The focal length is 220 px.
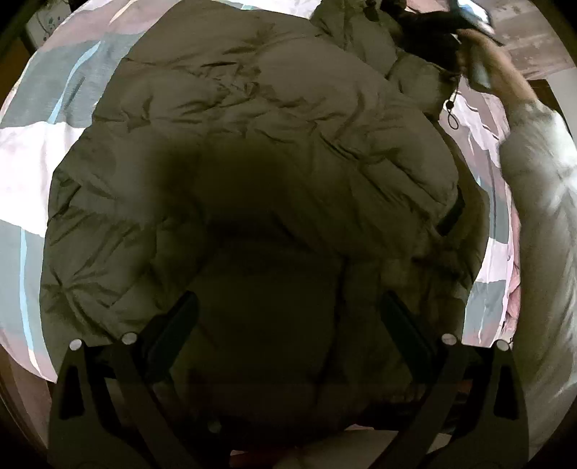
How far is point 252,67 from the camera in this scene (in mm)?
169

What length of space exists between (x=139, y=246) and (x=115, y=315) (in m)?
0.062

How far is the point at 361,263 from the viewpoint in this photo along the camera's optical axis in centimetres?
22.3

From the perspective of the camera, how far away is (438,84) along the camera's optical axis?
22.5 centimetres

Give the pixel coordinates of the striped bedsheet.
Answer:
(32, 152)

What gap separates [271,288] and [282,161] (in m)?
0.109

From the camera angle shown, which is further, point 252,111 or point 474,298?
point 474,298

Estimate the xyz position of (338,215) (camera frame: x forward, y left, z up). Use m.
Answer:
(0.204, -0.046, 0.014)

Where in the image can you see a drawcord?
[450, 112]

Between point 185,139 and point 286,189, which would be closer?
point 185,139

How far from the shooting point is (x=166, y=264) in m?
0.165

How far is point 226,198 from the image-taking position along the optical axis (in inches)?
6.76

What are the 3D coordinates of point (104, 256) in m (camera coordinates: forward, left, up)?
(0.144, 0.160, -0.022)

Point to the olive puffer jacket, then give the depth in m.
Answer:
[252, 152], 0.174 m

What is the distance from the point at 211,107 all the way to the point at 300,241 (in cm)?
14.1

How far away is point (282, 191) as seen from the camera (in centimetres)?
18.6

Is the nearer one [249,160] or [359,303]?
[249,160]

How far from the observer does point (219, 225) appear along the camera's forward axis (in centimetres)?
17.7

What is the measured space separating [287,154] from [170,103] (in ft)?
0.368

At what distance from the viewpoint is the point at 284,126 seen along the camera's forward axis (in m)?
0.184
